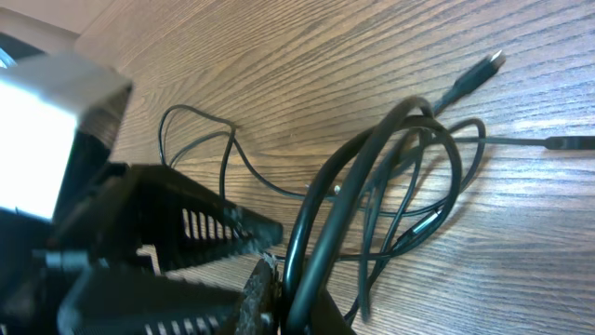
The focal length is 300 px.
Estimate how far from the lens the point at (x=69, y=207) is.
0.125 meters.
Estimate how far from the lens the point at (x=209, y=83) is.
0.397 meters.
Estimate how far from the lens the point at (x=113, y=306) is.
0.096 meters.
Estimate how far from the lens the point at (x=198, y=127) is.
0.407 meters.
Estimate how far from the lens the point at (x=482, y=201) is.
0.193 meters.
